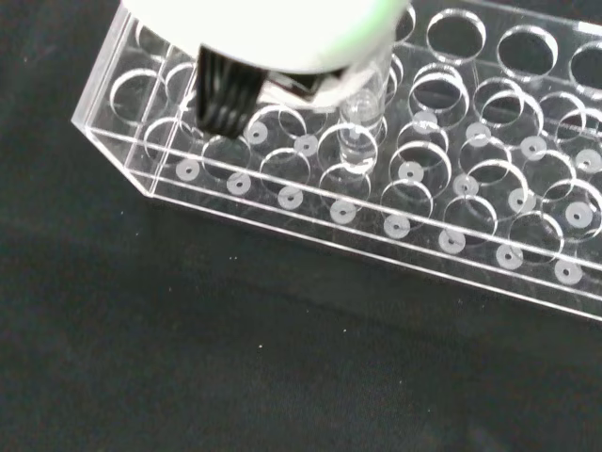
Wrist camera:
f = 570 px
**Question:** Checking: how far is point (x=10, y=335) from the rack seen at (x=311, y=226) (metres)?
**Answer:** 0.134 metres

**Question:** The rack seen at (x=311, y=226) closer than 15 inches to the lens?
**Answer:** yes

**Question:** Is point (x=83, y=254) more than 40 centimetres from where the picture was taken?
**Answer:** no

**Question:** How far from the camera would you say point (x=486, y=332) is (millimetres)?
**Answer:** 236 millimetres

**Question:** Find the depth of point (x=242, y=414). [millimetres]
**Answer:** 231 millimetres

